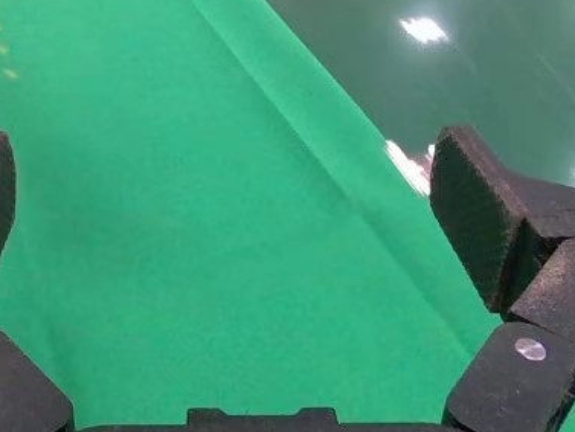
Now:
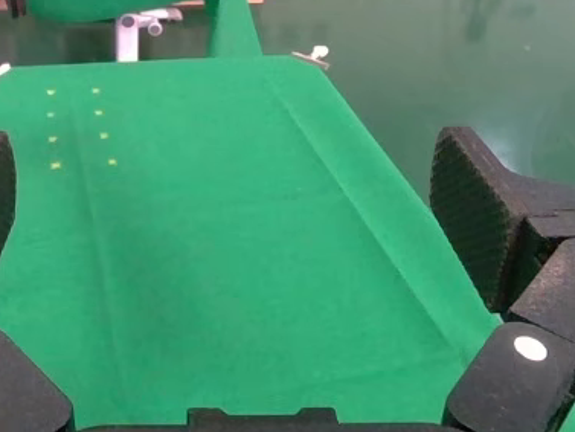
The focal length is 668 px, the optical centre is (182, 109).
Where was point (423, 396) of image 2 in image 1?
[330, 262]
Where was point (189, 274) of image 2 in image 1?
[97, 179]
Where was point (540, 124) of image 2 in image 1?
out of view
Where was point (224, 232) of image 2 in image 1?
[131, 133]
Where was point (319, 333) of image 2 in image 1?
[228, 218]
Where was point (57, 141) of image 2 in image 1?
out of view
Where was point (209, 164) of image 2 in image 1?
[112, 65]
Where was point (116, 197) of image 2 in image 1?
[18, 113]
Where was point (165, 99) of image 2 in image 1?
[64, 6]
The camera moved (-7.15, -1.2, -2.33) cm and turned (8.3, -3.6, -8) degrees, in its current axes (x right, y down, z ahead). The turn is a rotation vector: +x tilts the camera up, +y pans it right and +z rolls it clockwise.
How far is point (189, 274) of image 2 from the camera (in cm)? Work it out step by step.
In image 1: (97, 179)
Lens distortion: small
Without the rotation = (97, 179) rotated by (-8.3, 3.6, 8) degrees = (122, 268)
Parallax in x = 122 - 189 = -67 px
Pixels from centre = 122 - 182 = -60 px
Depth = (focal length × move right - pixels from centre × move ahead) / parallax = (668 × (-7.15) - (-60) × (-2.33)) / (-67) = (-4776.2 - 139.8) / (-67) = -4916 / (-67) = 73.4 cm
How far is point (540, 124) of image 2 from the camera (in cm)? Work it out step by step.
In image 1: out of view, so can't triangulate
Depth ≈ 207.0 cm
